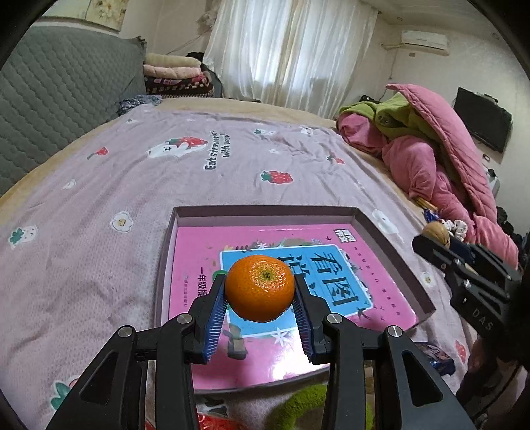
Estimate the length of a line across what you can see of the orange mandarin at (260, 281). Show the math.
Actual size: about 3.6 cm
Endpoints: (252, 321), (266, 255)
Apparent size = sqrt((266 - 252)^2 + (321 - 255)^2) = 67 px
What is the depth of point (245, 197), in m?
0.355
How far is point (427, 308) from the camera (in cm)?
18.2
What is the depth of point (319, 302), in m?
0.085
